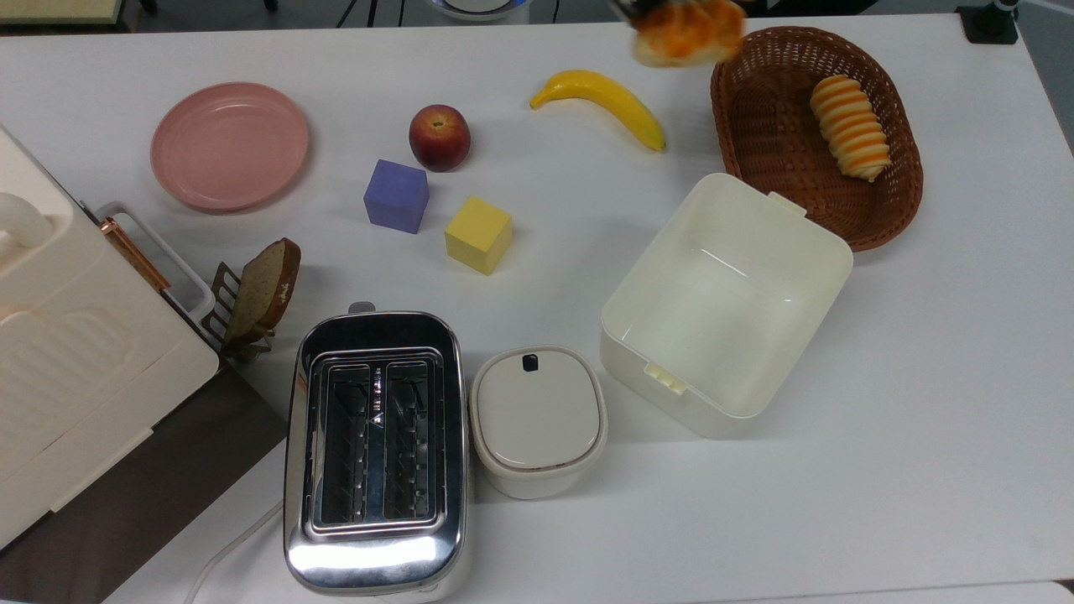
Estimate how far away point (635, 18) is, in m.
0.739
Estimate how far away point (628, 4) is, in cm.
65.4
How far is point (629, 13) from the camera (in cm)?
68.5
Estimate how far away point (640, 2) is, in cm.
70.5
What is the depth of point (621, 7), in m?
0.658
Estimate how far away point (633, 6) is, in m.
0.678
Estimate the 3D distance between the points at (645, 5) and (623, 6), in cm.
6.1
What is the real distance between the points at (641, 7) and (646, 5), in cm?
0.5
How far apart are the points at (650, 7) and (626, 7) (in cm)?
8.8
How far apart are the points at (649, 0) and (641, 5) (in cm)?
1.5
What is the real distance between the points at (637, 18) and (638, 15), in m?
0.006
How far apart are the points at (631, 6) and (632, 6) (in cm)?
0.1
